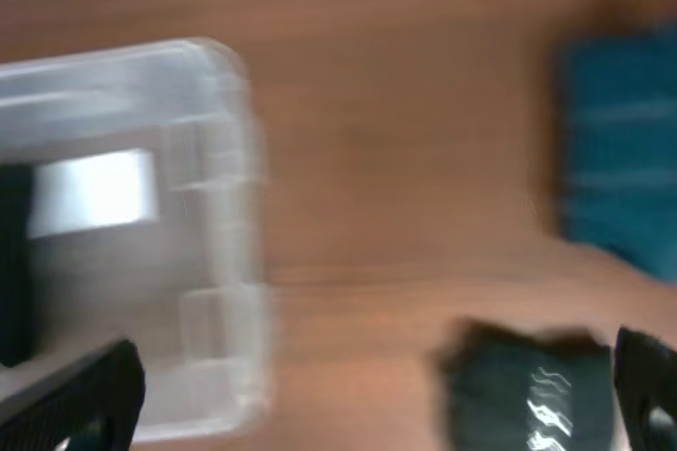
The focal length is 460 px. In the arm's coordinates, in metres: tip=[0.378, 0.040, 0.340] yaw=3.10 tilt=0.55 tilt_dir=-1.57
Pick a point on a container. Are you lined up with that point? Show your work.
Container: at (127, 118)
Going straight down, the gripper lands at: (370, 275)
Error right in the picture ≈ -0.241 m
Error up in the picture ≈ 0.151 m
Picture right, in the arm's axes = (cos(yaw), sin(yaw)) = (cos(3.10), sin(3.10)) = (-0.999, 0.042)
Picture up, in the arm's axes = (-sin(yaw), cos(yaw)) = (-0.042, -0.999)
Move = error right × picture right + error up × picture up = -0.241 × (-0.999, 0.042) + 0.151 × (-0.042, -0.999) = (0.234, -0.161) m
Goal = tip + move = (0.378, 0.040) + (0.234, -0.161) = (0.612, -0.121) m
Distance to move = √(0.234² + (-0.161)²) = 0.284 m
Lined up (within 0.02 m)? 0.284 ≥ 0.02, so no
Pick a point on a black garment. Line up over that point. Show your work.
Black garment: at (528, 387)
Going straight down, the gripper lands at: (370, 275)
Error right in the picture ≈ 0.141 m
Error up in the picture ≈ -0.095 m
Picture right, in the arm's axes = (cos(yaw), sin(yaw)) = (cos(3.10), sin(3.10)) = (-0.999, 0.042)
Picture up, in the arm's axes = (-sin(yaw), cos(yaw)) = (-0.042, -0.999)
Move = error right × picture right + error up × picture up = 0.141 × (-0.999, 0.042) + (-0.095) × (-0.042, -0.999) = (-0.137, 0.101) m
Goal = tip + move = (0.378, 0.040) + (-0.137, 0.101) = (0.241, 0.141) m
Distance to move = √((-0.137)² + 0.101²) = 0.170 m
Lined up before moving (within 0.02 m)? 0.170 ≥ 0.02, so no
